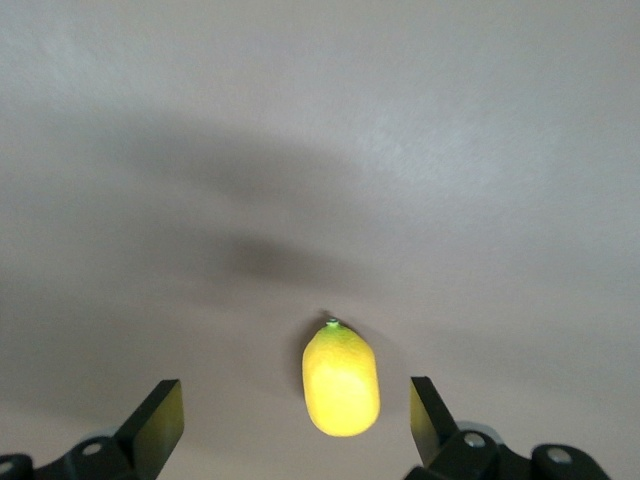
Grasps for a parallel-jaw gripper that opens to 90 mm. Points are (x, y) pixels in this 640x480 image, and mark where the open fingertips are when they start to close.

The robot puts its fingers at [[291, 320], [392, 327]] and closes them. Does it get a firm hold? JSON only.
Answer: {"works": false, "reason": "slips"}

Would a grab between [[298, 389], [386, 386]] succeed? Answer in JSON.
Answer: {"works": true}

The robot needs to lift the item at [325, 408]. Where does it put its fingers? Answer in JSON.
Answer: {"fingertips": [[291, 376], [390, 373]]}

